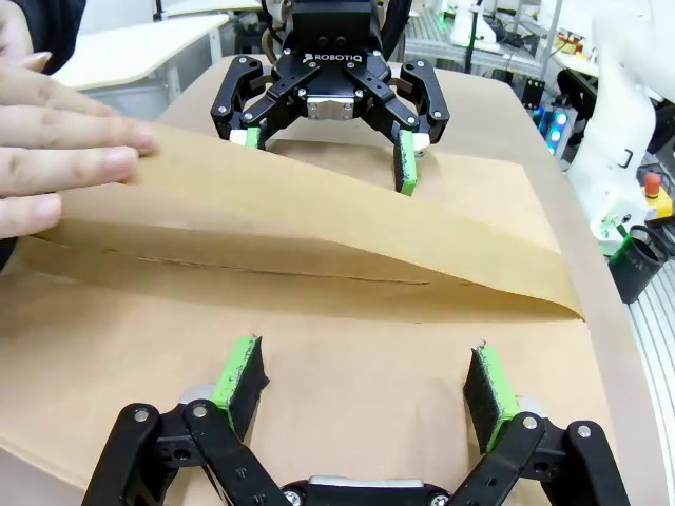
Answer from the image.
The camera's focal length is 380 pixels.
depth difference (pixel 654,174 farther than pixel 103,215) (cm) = 36.1
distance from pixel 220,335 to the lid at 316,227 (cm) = 6.4
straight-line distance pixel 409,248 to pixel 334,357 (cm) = 5.7
